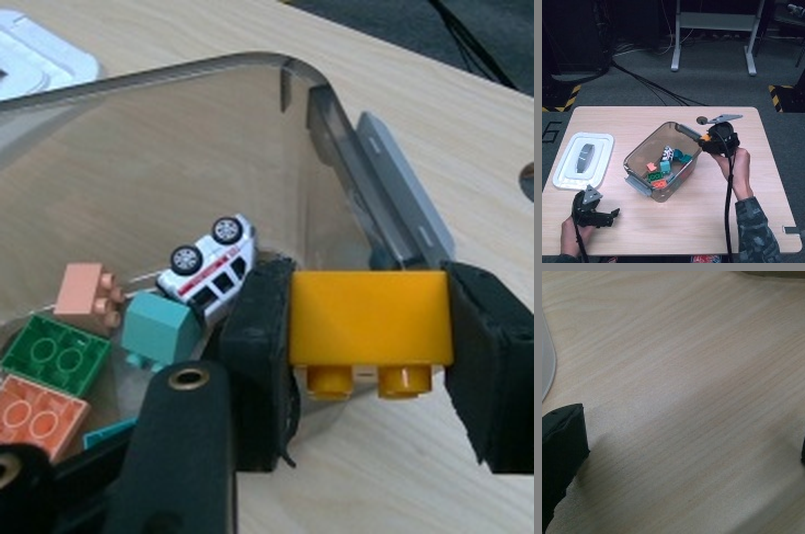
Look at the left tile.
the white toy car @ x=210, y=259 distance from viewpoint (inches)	10
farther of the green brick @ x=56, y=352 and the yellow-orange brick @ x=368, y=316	green brick
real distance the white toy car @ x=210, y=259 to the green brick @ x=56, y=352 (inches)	4
